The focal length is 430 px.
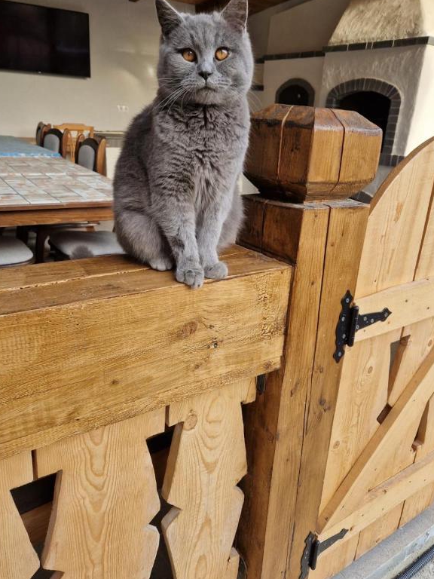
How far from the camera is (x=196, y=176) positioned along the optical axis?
690 mm

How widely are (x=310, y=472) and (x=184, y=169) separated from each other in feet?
2.06

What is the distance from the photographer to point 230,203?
2.44 ft

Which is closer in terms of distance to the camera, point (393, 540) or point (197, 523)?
point (197, 523)

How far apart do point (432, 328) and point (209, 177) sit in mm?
662

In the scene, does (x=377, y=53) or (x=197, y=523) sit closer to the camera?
(x=197, y=523)

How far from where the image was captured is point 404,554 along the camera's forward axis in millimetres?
1191

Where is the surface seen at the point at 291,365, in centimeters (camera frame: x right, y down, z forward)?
(13, 13, 74)

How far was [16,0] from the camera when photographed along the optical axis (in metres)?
5.21

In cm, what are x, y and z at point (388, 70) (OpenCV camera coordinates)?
(169, -215, 418)

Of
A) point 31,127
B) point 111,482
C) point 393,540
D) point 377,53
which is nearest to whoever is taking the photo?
point 111,482

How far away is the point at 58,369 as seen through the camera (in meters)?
0.51

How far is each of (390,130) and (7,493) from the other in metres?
4.63

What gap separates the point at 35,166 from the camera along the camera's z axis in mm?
2630

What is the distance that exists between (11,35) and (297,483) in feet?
20.2

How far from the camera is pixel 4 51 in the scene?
5240 millimetres

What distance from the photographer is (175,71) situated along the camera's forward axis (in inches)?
27.5

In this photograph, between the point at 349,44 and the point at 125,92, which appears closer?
the point at 349,44

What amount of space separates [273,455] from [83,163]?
2834 mm

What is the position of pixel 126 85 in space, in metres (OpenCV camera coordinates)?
(-1.31, -2.96, 6.20)

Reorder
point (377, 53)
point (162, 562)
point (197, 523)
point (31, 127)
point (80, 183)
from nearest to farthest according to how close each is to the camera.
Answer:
point (197, 523)
point (162, 562)
point (80, 183)
point (377, 53)
point (31, 127)

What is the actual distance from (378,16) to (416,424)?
4518mm

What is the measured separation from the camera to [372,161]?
2.25 ft
